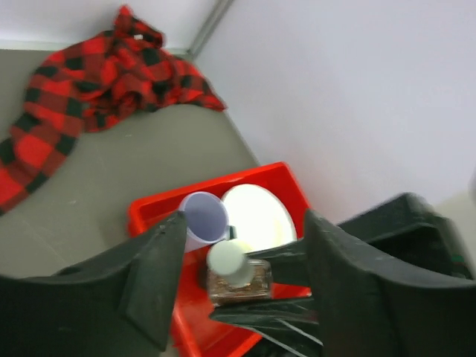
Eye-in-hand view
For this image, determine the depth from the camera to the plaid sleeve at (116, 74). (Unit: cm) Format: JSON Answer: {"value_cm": 56.6}
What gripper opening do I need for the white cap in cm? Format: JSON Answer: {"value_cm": 1.6}
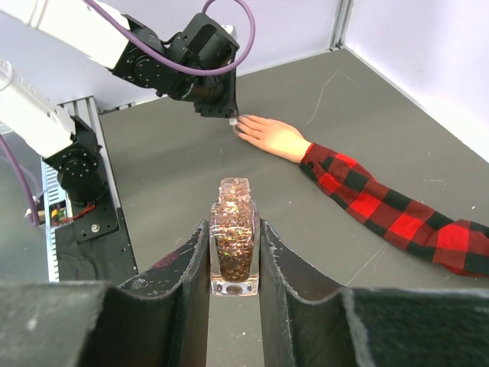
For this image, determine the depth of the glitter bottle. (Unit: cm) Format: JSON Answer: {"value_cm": 11.9}
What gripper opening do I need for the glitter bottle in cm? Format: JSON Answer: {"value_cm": 2.0}
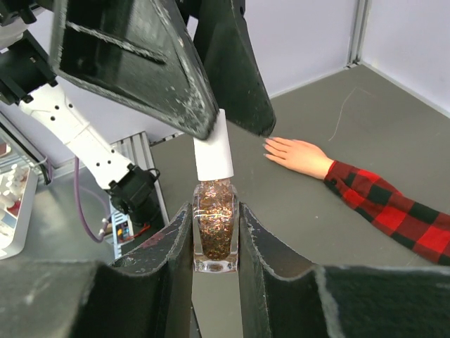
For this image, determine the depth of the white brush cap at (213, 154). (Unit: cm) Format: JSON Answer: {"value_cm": 11.7}
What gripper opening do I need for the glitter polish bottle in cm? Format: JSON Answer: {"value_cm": 1.8}
